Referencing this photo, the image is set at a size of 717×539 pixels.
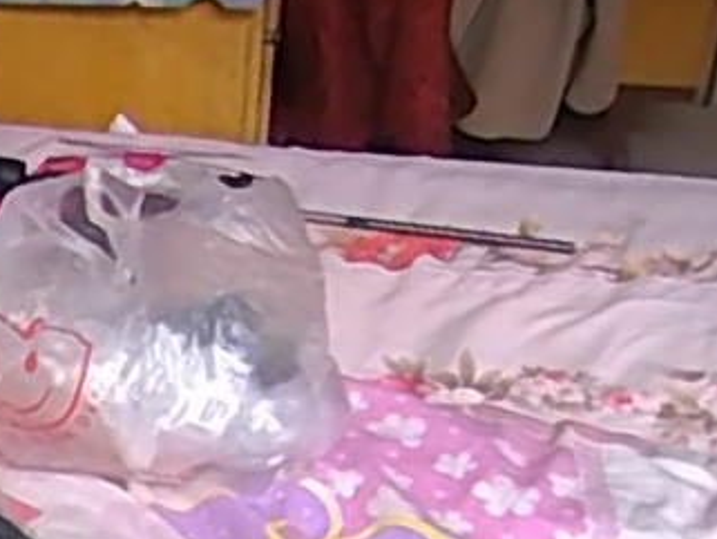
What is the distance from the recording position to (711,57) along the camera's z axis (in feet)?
9.473

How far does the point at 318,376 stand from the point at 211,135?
27.10 inches

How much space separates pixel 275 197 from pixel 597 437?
0.267m

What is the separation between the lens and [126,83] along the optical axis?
1513mm

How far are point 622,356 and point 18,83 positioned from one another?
78.0cm

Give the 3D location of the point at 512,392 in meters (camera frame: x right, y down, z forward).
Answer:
(0.116, 0.094, 1.074)

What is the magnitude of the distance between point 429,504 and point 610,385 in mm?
263

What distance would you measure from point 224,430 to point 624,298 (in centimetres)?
49.5

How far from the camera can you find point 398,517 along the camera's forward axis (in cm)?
83.0

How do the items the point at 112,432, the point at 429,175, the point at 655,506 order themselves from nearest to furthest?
the point at 112,432
the point at 655,506
the point at 429,175

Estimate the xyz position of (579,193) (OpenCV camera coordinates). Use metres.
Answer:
(0.213, -0.073, 1.397)

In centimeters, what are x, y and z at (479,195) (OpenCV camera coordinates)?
(11.6, -7.1, 138.4)

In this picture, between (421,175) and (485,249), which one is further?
(421,175)

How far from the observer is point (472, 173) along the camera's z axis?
146.0cm

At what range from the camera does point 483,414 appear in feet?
3.242

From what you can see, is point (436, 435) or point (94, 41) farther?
point (94, 41)

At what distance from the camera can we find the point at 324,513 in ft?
2.805

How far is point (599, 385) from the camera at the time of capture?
107.9cm

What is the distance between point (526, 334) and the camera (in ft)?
3.728

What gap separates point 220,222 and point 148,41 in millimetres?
641

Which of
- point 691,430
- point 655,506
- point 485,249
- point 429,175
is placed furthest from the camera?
point 429,175

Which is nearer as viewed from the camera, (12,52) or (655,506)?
(655,506)

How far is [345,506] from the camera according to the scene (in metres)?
0.852
